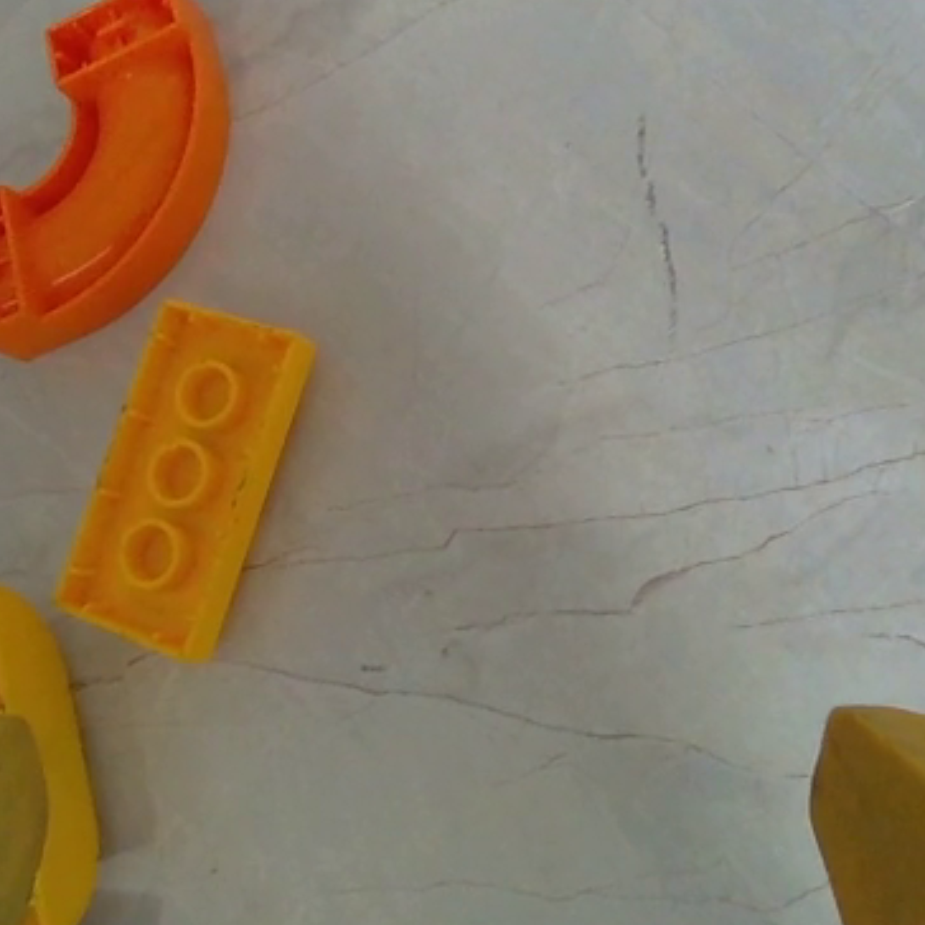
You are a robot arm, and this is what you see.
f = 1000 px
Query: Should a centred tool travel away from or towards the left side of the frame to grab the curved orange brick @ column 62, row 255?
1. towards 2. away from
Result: 1
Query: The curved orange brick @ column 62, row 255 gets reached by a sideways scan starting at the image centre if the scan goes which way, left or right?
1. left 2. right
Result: 1
